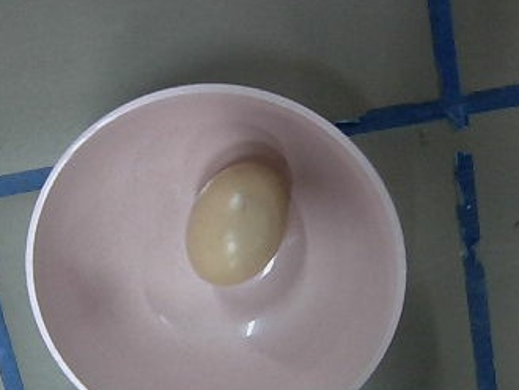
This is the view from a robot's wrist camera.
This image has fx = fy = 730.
Operator: I need the width of the egg.
Robot: 40 mm
Operator: If I'm looking through this camera, how far away is the bowl @ (x=198, y=364)?
Robot: 316 mm
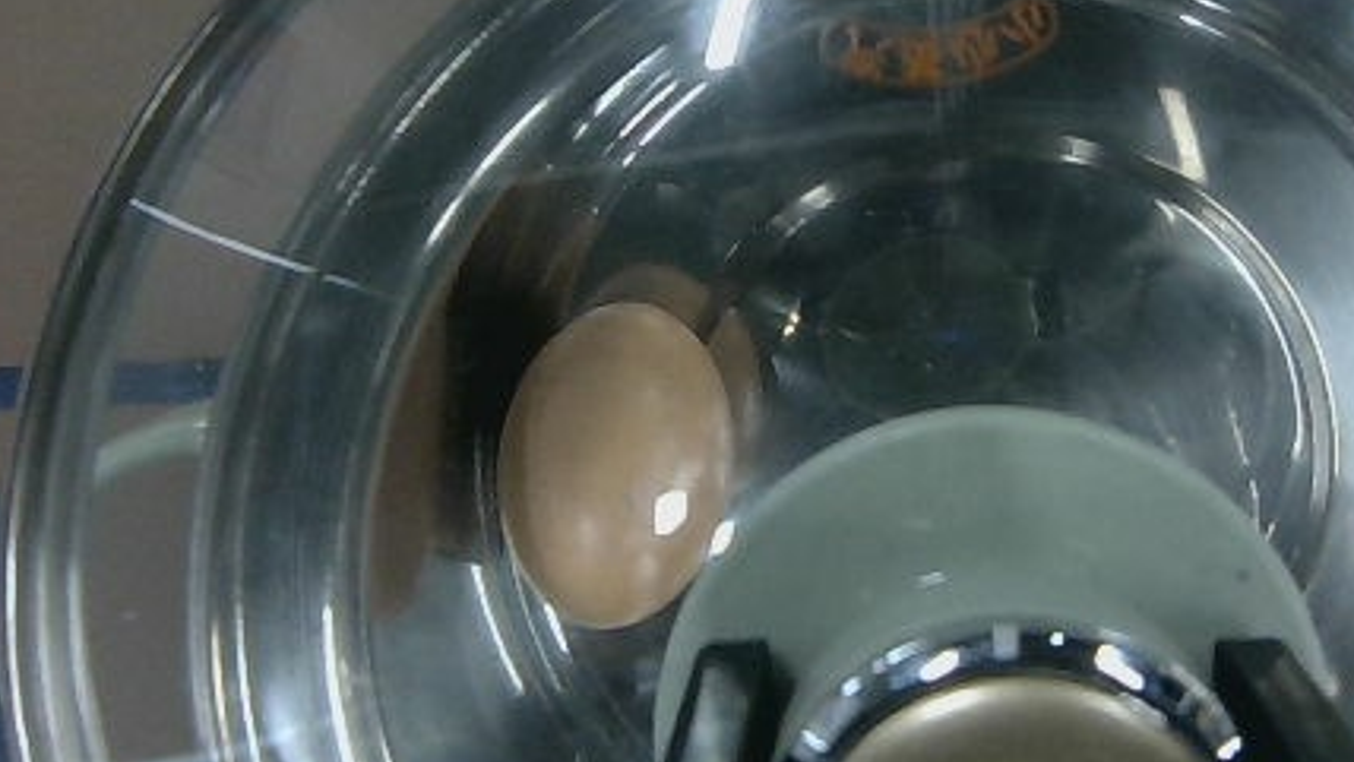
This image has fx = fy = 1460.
Operator: If I'm looking through this camera, how far away is the egg @ (x=618, y=428)?
Robot: 256 mm
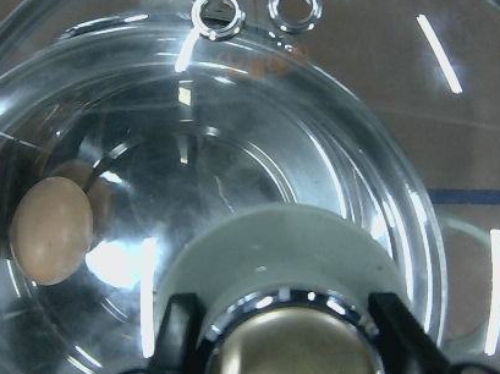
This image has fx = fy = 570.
Operator: If I'm looking through this camera, how far away is the egg @ (x=51, y=225)?
Robot: 237 mm
